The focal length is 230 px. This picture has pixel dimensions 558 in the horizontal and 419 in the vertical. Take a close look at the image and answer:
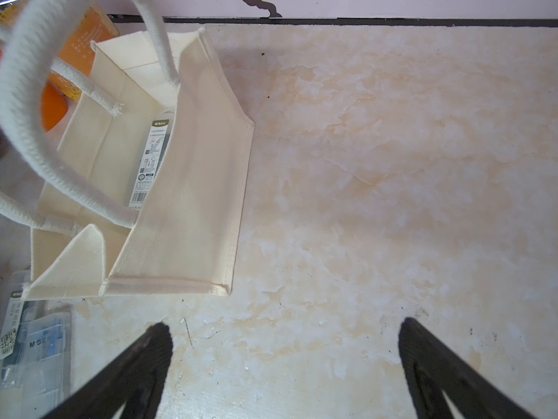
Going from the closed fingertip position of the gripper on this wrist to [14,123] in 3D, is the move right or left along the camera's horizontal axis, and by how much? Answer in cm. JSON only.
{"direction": "left", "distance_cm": 10.2}

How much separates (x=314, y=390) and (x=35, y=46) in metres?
0.322

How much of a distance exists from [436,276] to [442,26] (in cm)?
38.7

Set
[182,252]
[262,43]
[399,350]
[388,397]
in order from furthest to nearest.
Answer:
[262,43], [388,397], [182,252], [399,350]

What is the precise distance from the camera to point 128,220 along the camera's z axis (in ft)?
0.552

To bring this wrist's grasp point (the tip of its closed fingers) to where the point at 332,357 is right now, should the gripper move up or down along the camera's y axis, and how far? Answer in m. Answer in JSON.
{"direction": "down", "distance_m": 0.108}

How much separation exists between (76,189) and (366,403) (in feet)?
1.015

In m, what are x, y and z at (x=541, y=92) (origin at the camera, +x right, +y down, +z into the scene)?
(0.379, -0.157, 0.322)

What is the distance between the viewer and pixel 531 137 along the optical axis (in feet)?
1.006

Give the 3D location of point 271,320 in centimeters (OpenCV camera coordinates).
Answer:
(-0.9, 12.4, 28.7)

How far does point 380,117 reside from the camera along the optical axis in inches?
13.62

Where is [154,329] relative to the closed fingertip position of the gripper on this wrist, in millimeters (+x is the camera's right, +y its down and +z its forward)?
(-50, -6, -5)

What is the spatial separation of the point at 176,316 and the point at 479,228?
39.2cm

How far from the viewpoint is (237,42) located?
0.432m

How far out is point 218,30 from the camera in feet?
1.466

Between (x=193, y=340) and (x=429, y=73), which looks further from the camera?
(x=429, y=73)

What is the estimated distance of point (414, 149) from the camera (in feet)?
1.065

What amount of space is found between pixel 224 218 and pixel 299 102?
21.0 centimetres

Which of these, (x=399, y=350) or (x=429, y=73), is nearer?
(x=399, y=350)

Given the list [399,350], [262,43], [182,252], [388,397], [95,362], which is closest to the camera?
[399,350]

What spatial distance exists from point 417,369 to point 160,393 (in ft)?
0.315

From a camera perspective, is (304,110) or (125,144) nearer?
(125,144)

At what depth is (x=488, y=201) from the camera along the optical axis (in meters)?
0.293

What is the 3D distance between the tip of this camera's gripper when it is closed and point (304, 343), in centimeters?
20.6

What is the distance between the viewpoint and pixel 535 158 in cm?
29.8

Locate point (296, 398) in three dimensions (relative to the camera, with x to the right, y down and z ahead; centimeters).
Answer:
(2.0, 19.3, 26.1)

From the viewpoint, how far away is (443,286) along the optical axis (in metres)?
0.275
